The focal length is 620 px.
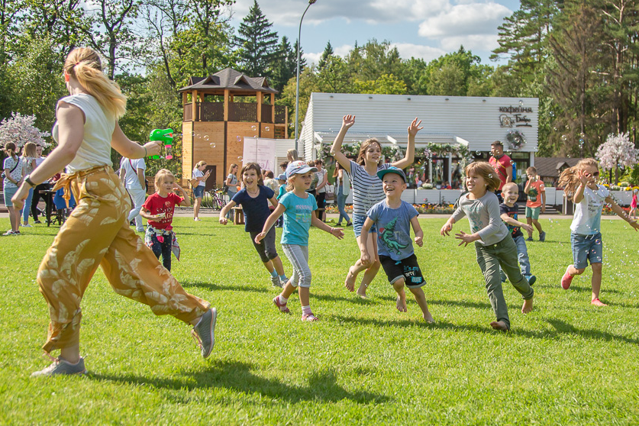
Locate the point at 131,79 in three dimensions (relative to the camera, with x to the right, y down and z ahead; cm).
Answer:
(-1349, -962, 4436)

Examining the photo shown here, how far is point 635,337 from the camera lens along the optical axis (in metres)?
5.69

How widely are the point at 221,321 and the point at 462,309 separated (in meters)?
2.61

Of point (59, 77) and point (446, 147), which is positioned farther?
point (59, 77)

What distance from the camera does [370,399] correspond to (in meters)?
3.94

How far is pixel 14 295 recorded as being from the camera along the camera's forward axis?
6.81 meters

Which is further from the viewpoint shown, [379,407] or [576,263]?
[576,263]

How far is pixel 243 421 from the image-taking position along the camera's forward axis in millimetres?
3508

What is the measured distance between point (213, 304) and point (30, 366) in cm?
250

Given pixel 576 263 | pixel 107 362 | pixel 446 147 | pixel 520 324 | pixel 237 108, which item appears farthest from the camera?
pixel 237 108

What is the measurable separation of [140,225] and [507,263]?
9.62 meters

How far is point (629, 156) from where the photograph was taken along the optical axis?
147 ft

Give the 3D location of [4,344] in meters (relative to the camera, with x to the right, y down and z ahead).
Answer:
(-2.43, 1.02, 4.81)

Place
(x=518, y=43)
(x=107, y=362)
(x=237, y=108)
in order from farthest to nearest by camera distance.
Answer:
(x=518, y=43), (x=237, y=108), (x=107, y=362)

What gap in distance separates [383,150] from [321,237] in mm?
16396

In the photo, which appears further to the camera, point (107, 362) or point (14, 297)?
point (14, 297)

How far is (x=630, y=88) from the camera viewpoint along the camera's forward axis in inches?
1985

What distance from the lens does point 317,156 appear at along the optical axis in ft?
107

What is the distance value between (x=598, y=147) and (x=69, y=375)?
52.9 meters

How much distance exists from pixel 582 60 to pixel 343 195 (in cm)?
3990

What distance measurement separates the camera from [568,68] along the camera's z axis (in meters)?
51.6

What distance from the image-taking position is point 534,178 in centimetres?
1521

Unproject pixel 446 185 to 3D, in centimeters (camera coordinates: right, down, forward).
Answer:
(661, -142, 3275)
